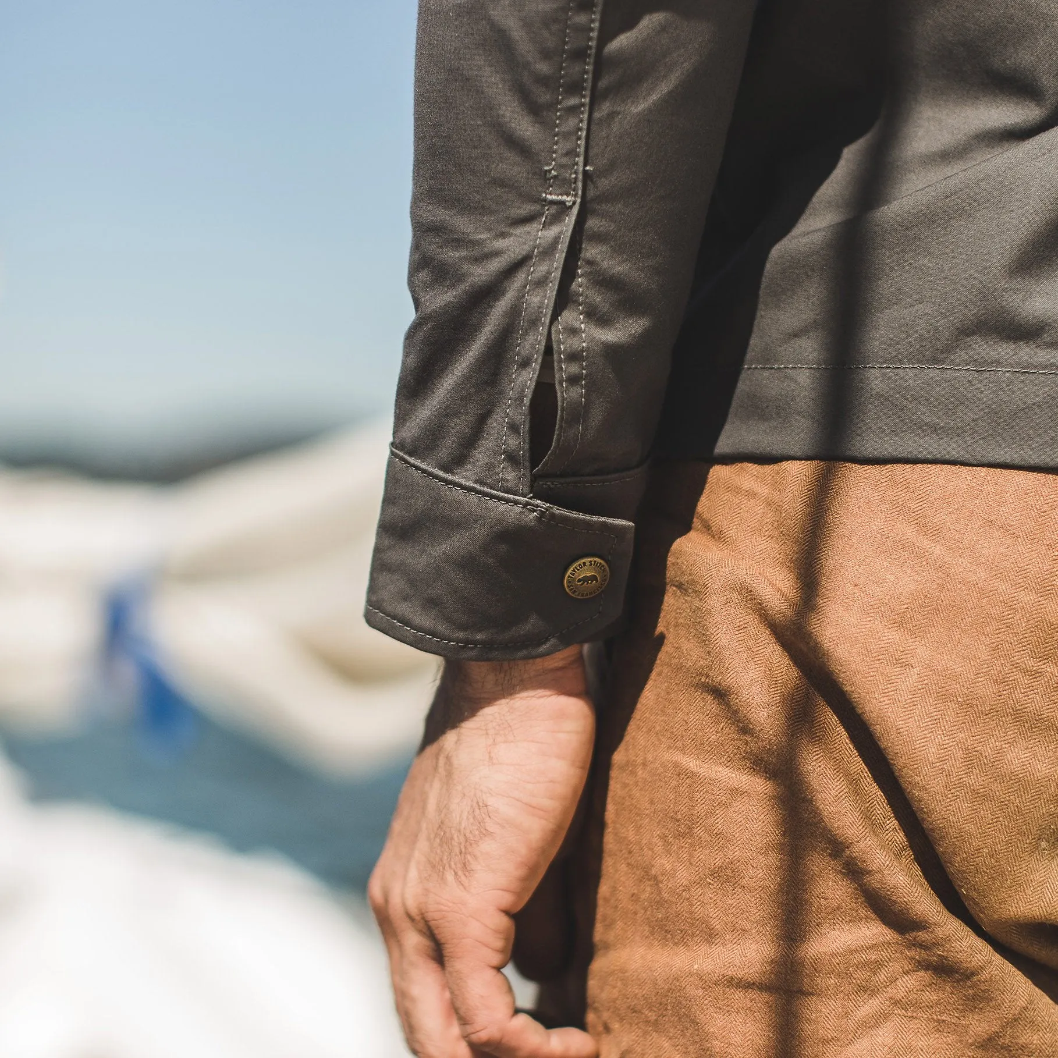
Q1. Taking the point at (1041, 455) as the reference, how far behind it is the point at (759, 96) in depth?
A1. About 6.8 centimeters.

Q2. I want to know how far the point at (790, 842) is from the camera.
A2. Maybe 48.6 centimeters.

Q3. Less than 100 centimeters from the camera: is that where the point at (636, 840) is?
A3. Yep

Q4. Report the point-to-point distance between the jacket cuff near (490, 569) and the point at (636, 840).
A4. I get 14.0 centimeters.

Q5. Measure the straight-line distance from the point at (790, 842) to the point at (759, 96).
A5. Roughly 31.0 centimeters.

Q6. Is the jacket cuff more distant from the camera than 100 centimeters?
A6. Nope

